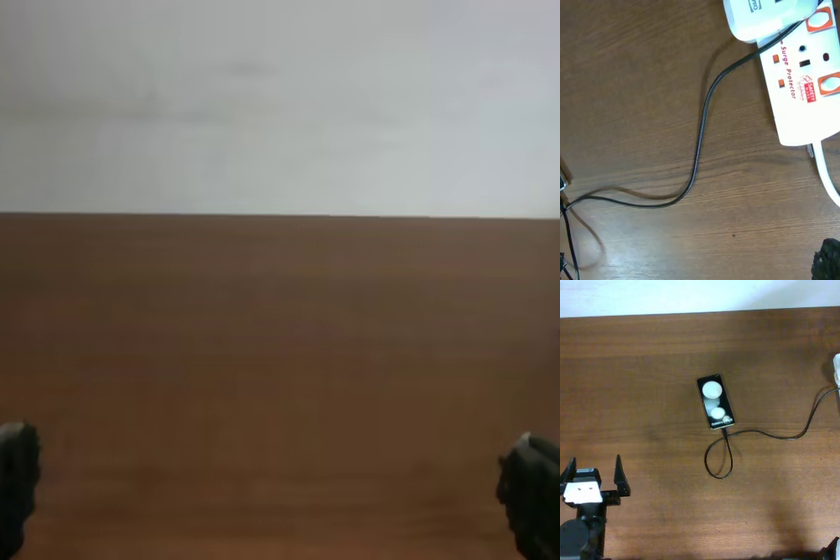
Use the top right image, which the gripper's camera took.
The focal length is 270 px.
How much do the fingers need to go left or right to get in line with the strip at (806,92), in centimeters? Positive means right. +10.2
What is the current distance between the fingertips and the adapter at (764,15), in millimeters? 188
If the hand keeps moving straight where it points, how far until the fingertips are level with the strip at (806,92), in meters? 0.169
